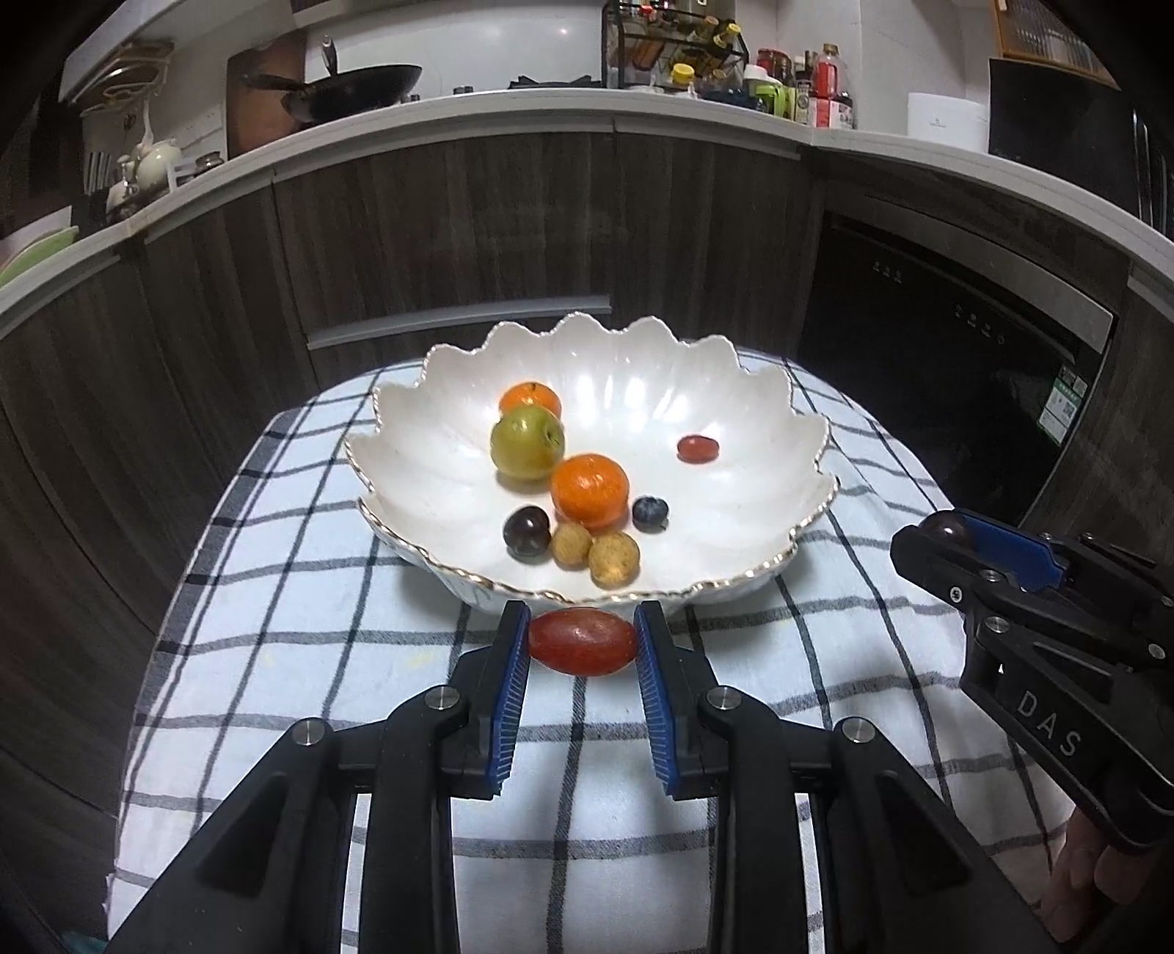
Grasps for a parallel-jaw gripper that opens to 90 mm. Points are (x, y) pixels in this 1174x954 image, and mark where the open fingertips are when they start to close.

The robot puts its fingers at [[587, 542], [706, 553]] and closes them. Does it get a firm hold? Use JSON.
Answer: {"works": false, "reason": "misses"}

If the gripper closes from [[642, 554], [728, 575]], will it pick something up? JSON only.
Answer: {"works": false, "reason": "misses"}

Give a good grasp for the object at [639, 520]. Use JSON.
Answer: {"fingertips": [[591, 517], [703, 526]]}

